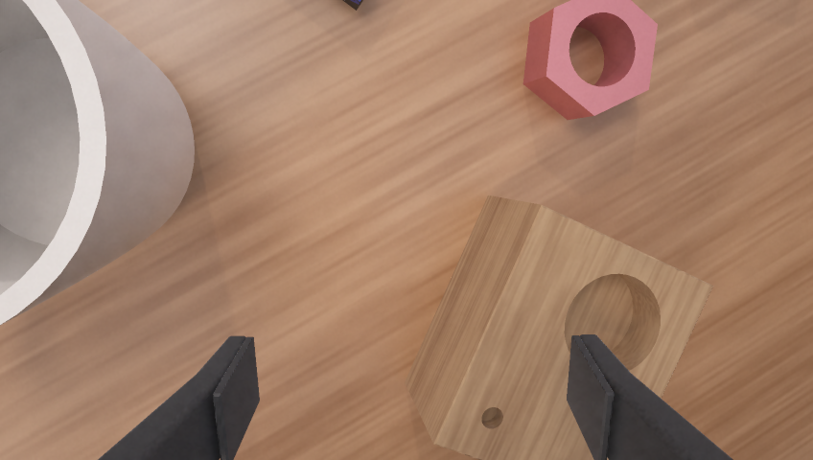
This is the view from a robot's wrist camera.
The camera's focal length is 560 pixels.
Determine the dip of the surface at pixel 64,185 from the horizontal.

0°

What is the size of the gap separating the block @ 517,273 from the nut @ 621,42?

38 mm

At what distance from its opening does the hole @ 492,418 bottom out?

6 mm

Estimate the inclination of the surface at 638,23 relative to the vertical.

90°

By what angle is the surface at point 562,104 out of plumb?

0°

